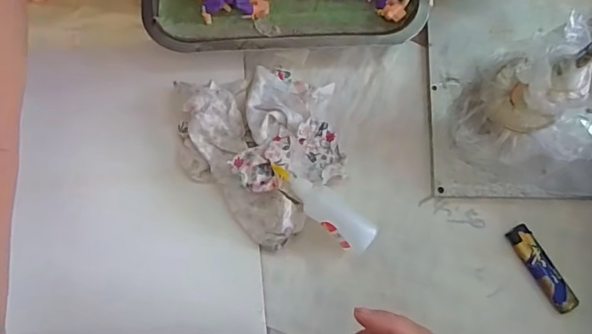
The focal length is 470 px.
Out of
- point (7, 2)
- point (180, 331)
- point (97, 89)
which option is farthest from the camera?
point (97, 89)

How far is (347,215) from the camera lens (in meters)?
0.389

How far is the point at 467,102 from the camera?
42.1cm

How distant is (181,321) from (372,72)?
290mm

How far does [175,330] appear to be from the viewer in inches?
16.02

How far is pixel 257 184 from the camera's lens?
398mm

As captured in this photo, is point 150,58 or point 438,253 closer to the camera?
point 438,253

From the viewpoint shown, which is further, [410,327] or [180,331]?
[180,331]

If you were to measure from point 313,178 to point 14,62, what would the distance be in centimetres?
24.2

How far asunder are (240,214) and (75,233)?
145mm

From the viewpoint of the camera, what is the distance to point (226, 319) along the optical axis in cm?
40.8

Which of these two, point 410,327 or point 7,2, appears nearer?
point 410,327

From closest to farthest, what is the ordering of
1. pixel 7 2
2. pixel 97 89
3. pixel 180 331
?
pixel 7 2 → pixel 180 331 → pixel 97 89

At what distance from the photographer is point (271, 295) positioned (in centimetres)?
40.9

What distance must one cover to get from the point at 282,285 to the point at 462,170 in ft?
0.626

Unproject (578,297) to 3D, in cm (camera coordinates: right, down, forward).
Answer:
(24.8, 11.4, 40.9)

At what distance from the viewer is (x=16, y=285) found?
0.386 meters

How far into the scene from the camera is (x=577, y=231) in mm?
418

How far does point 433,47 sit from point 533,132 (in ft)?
0.395

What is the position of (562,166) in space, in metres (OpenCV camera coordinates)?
(0.239, 0.000, 0.420)

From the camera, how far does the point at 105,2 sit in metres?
0.455

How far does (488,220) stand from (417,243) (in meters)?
0.068

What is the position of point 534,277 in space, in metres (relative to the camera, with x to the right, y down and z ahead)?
(0.206, 0.096, 0.404)
